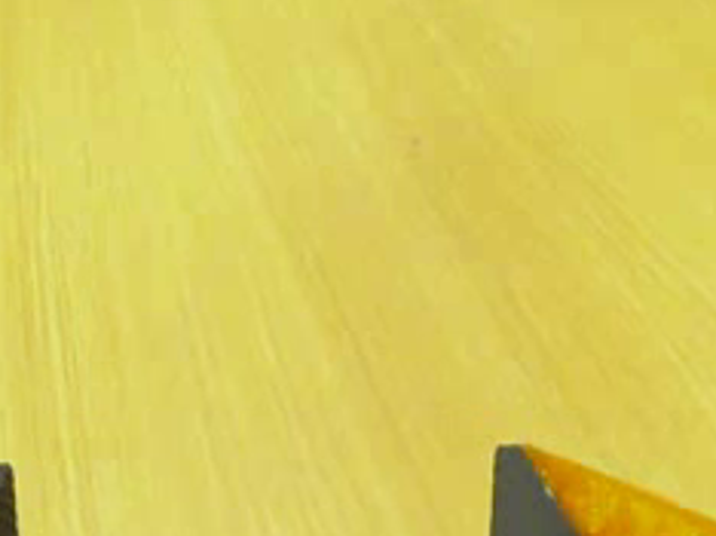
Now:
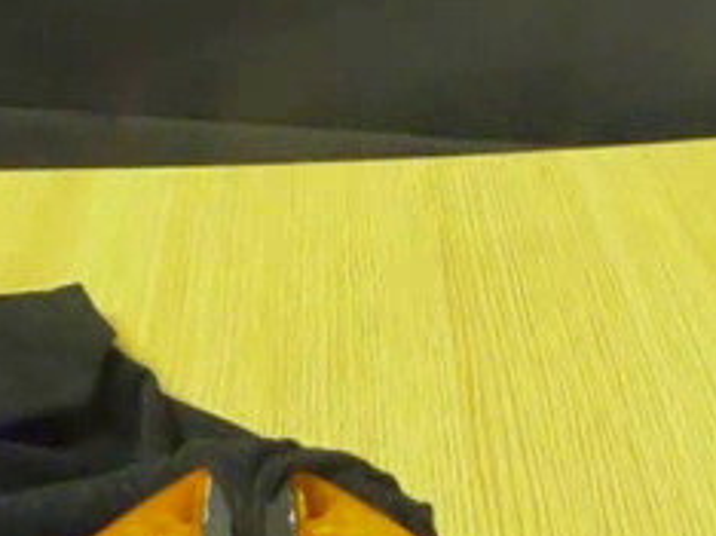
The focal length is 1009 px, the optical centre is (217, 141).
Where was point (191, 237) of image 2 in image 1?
out of view
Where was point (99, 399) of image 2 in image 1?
out of view
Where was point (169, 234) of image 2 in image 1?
out of view
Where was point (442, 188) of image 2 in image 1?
out of view
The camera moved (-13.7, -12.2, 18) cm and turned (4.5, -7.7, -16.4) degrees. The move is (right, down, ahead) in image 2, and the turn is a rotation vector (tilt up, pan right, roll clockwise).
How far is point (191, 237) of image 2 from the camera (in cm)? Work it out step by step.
In image 1: out of view, so can't triangulate
Depth ≈ 50.6 cm
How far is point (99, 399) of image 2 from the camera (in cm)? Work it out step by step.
In image 1: out of view, so can't triangulate
Depth ≈ 37.1 cm
